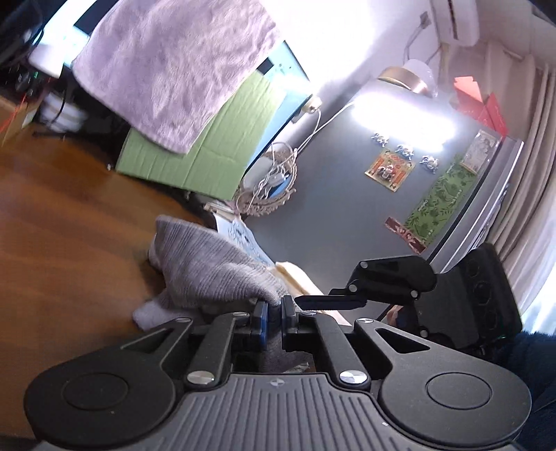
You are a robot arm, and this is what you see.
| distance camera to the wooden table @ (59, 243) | 6.4 in. |
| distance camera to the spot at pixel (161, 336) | 3.2 in. |
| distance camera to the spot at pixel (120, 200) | 12.7 in. |
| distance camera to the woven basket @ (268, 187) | 28.0 in. |
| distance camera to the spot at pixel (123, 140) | 17.7 in. |
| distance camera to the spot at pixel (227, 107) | 18.8 in. |
